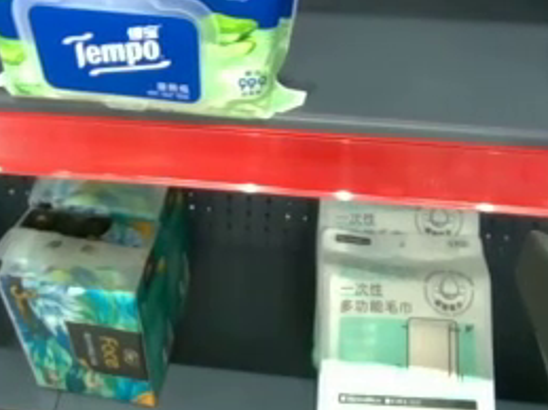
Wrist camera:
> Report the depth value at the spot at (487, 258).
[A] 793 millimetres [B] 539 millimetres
A
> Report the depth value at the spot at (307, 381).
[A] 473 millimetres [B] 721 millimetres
B
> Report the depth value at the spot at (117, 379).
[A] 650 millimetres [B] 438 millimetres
A
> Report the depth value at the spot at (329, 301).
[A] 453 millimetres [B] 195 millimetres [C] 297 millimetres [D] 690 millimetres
D
